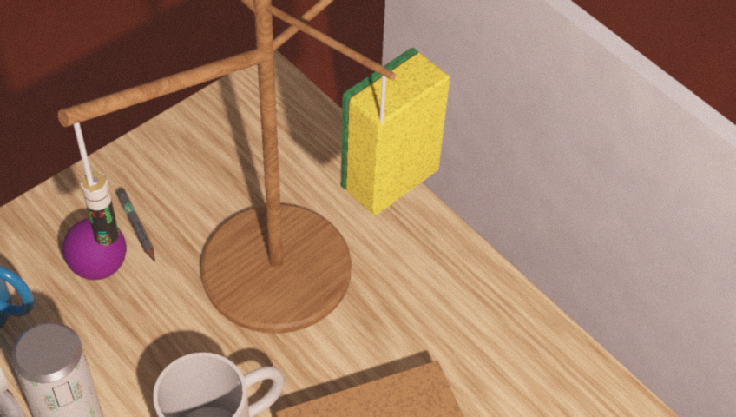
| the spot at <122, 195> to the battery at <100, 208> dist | 12.4 inches |
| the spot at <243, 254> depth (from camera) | 45.7 inches |
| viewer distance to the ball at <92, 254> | 43.9 inches |
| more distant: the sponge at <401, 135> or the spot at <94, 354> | the spot at <94, 354> |
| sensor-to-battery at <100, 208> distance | 35.1 inches |
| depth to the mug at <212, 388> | 41.5 inches |
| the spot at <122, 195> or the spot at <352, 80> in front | the spot at <122, 195> |
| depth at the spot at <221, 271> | 45.3 inches |
